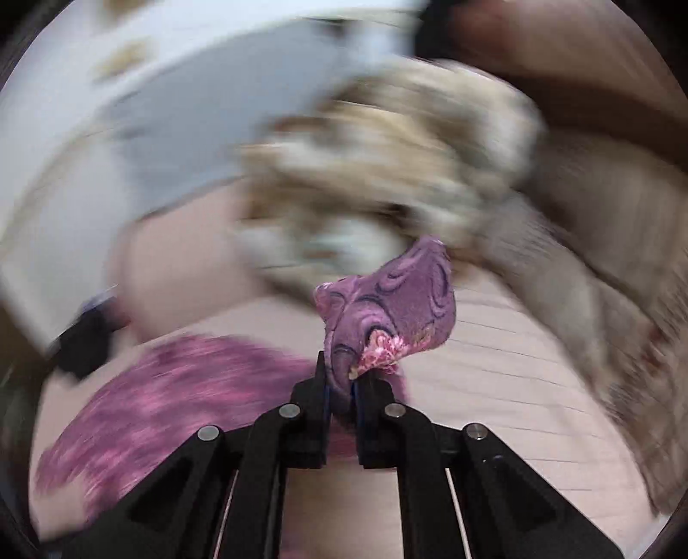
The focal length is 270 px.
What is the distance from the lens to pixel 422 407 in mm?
267

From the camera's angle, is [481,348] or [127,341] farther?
[127,341]

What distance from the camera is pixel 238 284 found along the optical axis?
0.500 m

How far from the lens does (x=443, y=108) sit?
28.6 cm

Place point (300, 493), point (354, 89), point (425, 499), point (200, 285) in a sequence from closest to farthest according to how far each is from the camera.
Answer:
1. point (425, 499)
2. point (300, 493)
3. point (354, 89)
4. point (200, 285)

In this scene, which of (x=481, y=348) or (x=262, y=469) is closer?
(x=262, y=469)

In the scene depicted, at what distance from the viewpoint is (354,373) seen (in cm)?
9.5

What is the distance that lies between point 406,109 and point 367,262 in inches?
8.93

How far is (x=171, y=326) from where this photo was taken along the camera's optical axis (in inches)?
19.72

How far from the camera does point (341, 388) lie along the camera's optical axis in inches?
3.77

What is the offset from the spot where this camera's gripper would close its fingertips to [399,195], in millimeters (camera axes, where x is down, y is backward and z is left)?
(-153, -181, -71)

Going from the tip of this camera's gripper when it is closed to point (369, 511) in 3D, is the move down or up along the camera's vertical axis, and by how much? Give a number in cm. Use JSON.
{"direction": "down", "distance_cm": 18.3}

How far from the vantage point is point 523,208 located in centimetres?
38.0

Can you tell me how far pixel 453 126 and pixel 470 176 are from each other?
77mm

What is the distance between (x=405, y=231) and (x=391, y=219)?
26 millimetres

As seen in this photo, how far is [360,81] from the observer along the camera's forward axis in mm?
352

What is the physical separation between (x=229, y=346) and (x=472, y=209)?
412mm

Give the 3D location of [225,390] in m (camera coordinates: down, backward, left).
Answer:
(0.139, -0.320, 0.160)

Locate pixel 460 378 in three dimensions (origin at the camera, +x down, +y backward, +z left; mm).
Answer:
(106, -281, -141)

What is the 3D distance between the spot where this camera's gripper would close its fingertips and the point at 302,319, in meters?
0.301

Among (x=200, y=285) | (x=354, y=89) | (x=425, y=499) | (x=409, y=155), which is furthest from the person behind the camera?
(x=200, y=285)

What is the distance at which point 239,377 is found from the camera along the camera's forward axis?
33.4cm

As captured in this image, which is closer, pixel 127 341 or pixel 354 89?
pixel 354 89

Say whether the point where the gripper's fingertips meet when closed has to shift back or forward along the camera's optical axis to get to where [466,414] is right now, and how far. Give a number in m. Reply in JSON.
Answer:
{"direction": "forward", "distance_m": 0.116}

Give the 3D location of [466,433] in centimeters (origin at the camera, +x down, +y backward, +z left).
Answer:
(4.2, -6.3, -3.6)

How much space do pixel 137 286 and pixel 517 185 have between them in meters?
0.825

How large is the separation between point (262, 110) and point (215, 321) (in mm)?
474
